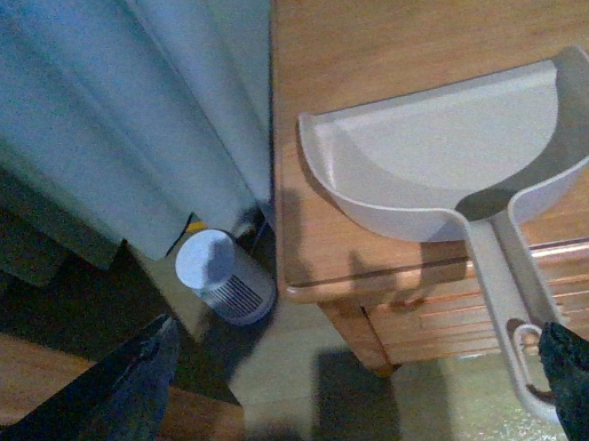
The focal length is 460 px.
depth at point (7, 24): 54.8 cm
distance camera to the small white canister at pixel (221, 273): 76.0 cm
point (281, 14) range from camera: 53.5 cm
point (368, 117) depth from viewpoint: 41.3 cm
